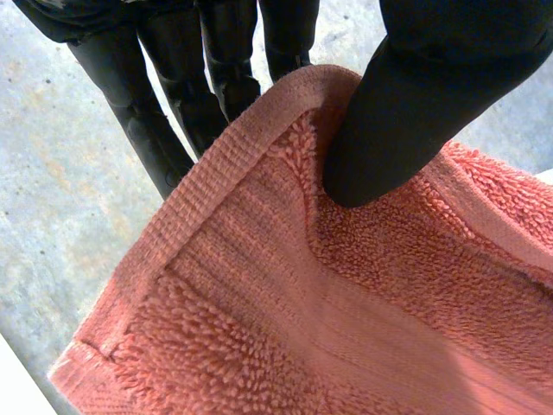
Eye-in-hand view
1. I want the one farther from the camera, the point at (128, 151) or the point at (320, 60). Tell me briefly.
The point at (320, 60).
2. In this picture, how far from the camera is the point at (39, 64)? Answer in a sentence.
The depth is 63.4 centimetres.
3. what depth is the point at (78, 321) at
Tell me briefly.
Roughly 62.6 centimetres.
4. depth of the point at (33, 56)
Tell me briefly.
63.3 centimetres.
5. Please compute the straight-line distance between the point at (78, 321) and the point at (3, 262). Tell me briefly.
approx 16.6 centimetres
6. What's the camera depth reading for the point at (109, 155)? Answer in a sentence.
The depth is 65.4 centimetres.
